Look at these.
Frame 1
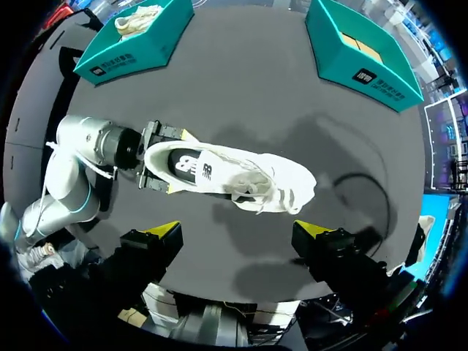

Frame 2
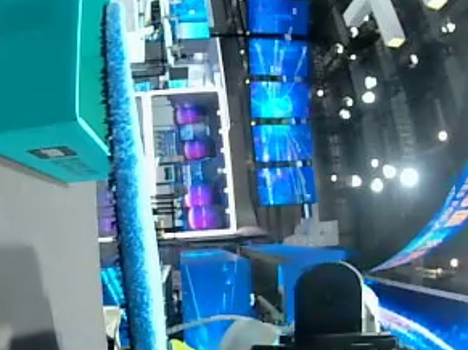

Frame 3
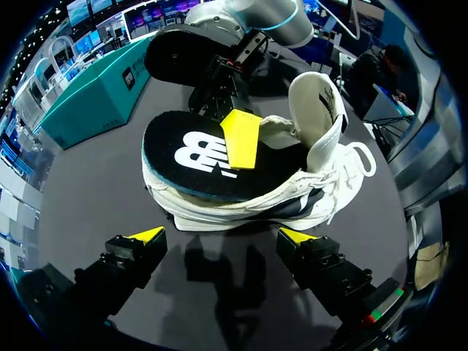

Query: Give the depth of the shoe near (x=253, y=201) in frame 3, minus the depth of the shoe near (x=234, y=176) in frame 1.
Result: -0.116 m
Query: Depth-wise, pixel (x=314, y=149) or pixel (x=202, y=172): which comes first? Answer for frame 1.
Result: pixel (x=202, y=172)
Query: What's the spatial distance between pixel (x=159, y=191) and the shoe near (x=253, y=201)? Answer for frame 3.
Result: approx. 0.073 m
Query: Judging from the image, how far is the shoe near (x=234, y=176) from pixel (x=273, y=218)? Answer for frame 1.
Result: approx. 0.145 m
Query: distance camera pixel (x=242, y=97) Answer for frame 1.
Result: approx. 0.313 m
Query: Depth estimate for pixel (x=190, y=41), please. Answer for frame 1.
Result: approx. 0.328 m
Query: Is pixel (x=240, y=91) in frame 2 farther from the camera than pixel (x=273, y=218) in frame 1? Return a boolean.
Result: true
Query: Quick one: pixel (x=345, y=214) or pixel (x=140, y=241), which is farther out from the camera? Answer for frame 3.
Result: pixel (x=345, y=214)
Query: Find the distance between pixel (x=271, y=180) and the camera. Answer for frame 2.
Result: approx. 6.981 m
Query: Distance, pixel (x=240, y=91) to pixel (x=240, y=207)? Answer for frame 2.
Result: approx. 2.451 m
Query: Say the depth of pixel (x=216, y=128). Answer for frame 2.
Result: approx. 6.826 m
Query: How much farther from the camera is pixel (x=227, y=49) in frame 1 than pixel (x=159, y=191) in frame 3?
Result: 0.206 m
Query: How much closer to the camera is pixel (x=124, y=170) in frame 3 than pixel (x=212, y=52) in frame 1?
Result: 0.094 m
